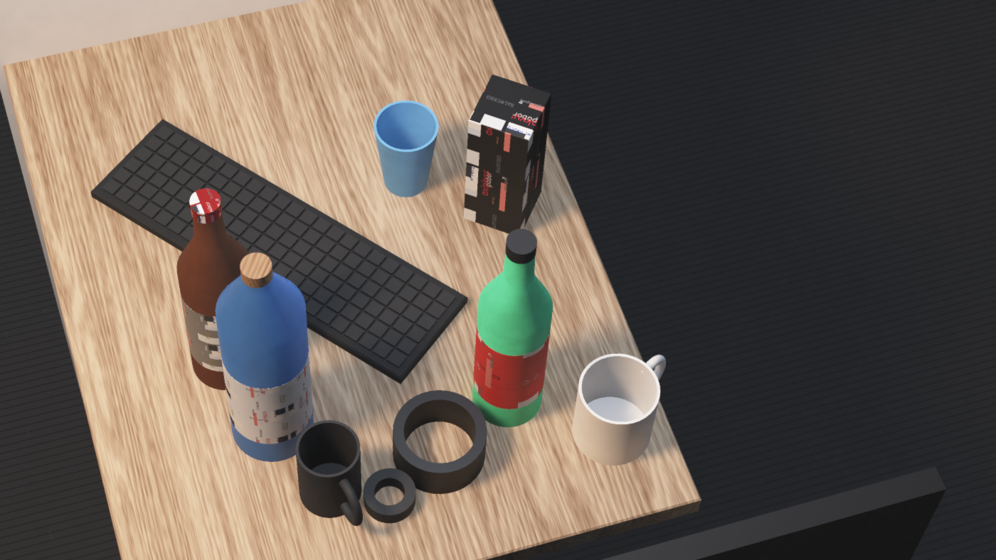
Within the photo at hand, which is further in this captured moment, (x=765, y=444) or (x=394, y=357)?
(x=765, y=444)

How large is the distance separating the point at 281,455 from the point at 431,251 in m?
0.313

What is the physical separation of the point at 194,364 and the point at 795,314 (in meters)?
1.411

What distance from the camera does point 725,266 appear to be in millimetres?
3335

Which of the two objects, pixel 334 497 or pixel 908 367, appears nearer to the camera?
pixel 334 497

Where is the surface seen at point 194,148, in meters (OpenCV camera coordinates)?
(-0.353, -0.153, 2.308)

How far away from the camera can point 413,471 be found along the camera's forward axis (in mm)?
2070

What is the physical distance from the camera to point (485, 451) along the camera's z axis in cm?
210.7

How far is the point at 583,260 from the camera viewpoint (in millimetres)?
2267

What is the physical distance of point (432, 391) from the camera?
83.00 inches

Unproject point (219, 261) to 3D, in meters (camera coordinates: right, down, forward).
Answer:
(-0.277, -0.019, 1.976)

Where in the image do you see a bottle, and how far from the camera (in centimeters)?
(512, 337), 198.9 centimeters

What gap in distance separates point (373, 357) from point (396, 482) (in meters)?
0.154

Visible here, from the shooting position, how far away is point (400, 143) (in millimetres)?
2301

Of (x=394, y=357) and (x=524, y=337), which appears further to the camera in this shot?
(x=394, y=357)

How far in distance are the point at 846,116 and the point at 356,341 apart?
1591 mm

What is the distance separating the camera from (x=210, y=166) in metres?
2.296

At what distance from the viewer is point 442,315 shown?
220.1 cm
